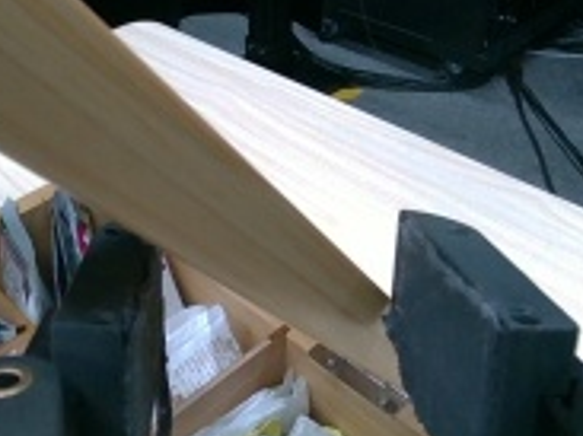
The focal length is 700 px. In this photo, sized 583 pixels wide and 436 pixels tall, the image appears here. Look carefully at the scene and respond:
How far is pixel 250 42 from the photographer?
1741mm

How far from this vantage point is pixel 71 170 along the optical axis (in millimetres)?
60

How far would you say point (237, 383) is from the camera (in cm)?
25.2

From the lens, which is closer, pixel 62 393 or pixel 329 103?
pixel 62 393

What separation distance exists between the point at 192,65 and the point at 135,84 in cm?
54.9

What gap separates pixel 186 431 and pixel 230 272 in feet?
0.566

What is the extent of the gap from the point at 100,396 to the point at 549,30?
6.758 ft

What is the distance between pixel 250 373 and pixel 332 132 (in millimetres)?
285

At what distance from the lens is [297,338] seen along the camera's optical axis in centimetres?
26.2

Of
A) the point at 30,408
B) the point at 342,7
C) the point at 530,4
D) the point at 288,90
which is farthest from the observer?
the point at 530,4

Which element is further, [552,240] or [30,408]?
[552,240]

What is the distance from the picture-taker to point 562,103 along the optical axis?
176.0cm

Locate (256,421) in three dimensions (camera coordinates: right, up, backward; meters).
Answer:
(-0.013, -0.073, -0.249)

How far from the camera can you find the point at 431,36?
1.743 metres

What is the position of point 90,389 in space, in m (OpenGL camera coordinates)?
(-0.021, -0.018, -0.069)

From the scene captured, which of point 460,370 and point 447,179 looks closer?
point 460,370

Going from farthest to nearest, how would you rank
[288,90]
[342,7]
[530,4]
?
[530,4] > [342,7] > [288,90]

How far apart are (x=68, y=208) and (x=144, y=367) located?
24.5 centimetres

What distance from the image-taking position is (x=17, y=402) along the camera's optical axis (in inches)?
2.42

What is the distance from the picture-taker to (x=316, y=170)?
0.472 metres

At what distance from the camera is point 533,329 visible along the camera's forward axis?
0.238ft

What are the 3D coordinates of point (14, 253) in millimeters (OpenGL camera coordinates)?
(-121, -15, -291)

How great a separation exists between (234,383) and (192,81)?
366 mm
